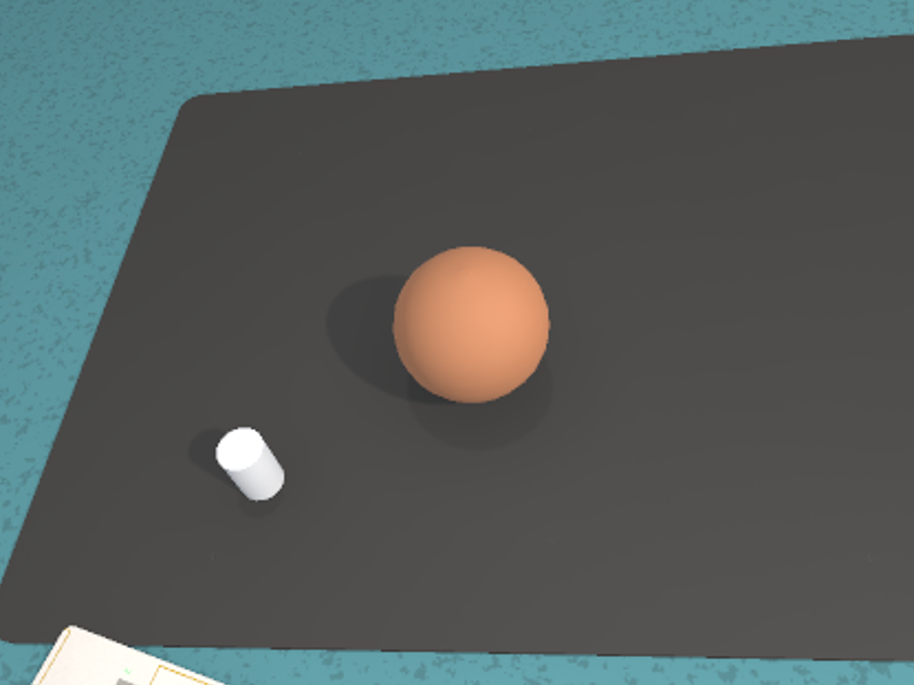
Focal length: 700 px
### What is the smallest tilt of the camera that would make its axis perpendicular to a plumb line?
About 53°

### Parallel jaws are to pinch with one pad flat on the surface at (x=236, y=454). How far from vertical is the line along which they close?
About 1°

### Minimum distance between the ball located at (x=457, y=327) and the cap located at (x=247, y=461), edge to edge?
About 5.7 centimeters

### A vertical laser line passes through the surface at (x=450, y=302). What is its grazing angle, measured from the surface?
About 66°

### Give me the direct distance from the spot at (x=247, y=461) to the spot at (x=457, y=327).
About 8.5 centimeters

